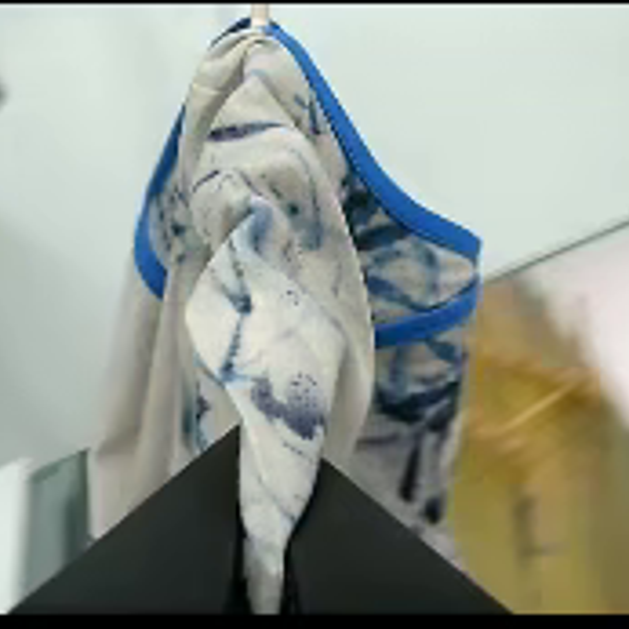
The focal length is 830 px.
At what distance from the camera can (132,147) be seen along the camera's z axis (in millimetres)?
875

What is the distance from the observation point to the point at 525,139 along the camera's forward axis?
0.982 m

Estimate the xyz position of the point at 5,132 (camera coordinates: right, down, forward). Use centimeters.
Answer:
(-31.7, -18.7, 84.7)

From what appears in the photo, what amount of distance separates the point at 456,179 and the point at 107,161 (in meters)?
0.398

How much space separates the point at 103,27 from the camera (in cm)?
81.9

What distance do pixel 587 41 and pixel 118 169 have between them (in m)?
0.524

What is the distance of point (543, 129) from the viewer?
980 millimetres

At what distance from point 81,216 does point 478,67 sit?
1.506 ft

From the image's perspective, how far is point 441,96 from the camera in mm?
940

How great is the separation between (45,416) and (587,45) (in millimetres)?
749

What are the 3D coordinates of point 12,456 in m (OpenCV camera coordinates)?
(-0.376, 0.177, 1.010)

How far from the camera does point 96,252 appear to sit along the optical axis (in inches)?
36.23

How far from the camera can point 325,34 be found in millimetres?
887

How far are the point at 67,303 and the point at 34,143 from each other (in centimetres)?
18.5

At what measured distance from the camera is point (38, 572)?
81.4 cm

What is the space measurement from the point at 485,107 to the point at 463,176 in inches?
3.13

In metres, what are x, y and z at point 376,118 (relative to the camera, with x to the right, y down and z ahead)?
(0.067, -0.216, 0.937)

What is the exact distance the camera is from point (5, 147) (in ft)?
2.802
